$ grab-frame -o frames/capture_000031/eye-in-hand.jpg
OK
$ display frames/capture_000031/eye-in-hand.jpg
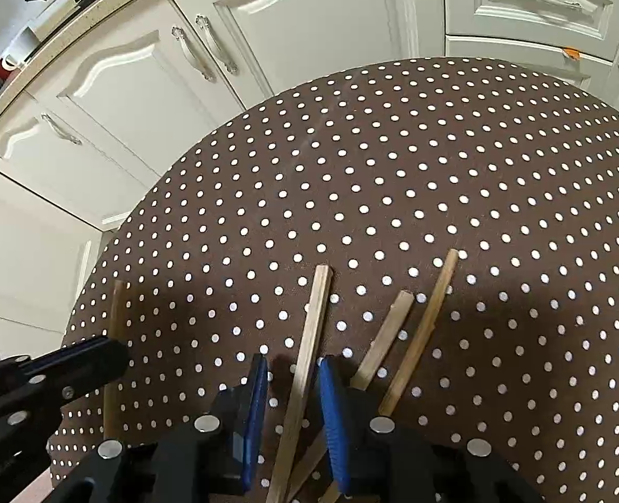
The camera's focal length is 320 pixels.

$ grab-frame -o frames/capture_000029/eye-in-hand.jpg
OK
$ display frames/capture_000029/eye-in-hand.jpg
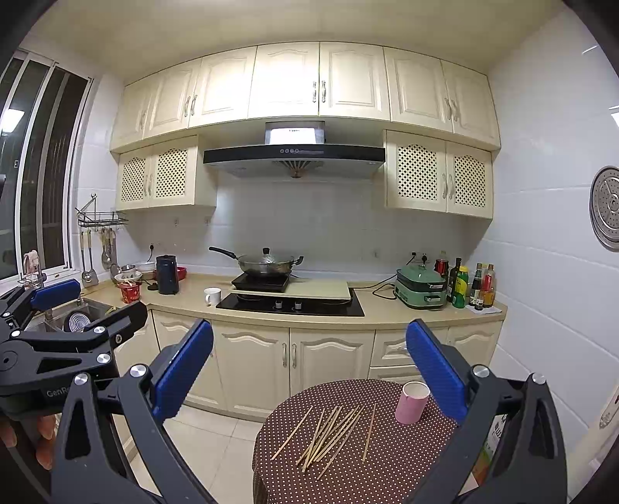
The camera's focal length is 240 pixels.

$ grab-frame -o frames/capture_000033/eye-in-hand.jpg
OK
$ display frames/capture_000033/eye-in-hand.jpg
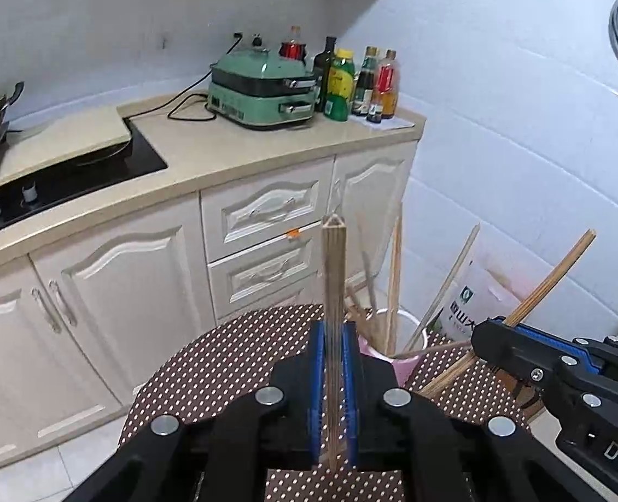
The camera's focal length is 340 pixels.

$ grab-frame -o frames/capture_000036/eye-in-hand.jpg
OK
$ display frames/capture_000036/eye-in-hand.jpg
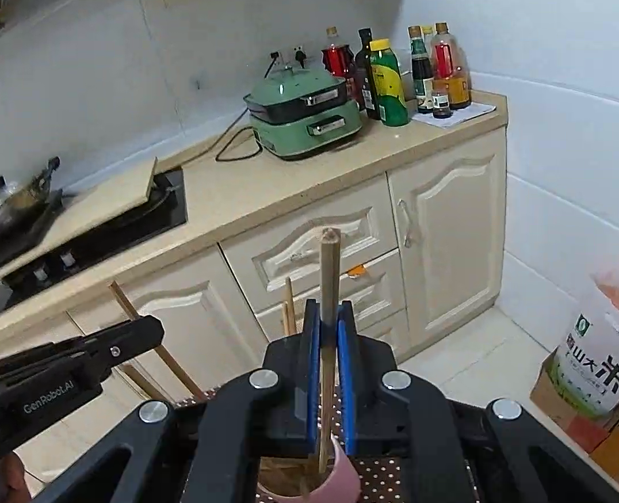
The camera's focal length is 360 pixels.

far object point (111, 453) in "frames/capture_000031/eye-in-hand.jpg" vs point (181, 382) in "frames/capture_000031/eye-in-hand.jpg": Point (181, 382) in "frames/capture_000031/eye-in-hand.jpg".
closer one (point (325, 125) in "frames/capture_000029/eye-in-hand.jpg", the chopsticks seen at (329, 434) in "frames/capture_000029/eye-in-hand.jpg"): The chopsticks seen at (329, 434) in "frames/capture_000029/eye-in-hand.jpg".
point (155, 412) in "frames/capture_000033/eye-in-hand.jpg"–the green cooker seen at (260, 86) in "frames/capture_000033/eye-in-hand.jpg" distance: 77.4 centimetres.
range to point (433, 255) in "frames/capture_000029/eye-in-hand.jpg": 150.8 centimetres.
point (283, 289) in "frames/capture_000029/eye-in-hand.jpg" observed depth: 120.3 centimetres.
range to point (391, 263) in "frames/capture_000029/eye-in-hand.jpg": 154.7 centimetres.
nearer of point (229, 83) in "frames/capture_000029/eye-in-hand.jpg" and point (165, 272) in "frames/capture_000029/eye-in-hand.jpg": Point (229, 83) in "frames/capture_000029/eye-in-hand.jpg".
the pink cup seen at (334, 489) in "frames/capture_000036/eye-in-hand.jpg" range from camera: 25.0 centimetres.
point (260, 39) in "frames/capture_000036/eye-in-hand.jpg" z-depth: 101.4 centimetres.
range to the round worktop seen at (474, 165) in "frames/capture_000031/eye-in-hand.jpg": 13.9 centimetres.
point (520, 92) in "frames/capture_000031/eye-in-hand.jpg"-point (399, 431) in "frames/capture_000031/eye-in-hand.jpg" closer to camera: Point (399, 431) in "frames/capture_000031/eye-in-hand.jpg".
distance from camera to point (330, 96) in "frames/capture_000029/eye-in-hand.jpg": 102.0 centimetres.
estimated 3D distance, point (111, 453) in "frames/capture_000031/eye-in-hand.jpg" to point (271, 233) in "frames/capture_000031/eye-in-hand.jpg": 11.7 centimetres.
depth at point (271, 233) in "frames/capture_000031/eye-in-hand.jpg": 15.2 centimetres.
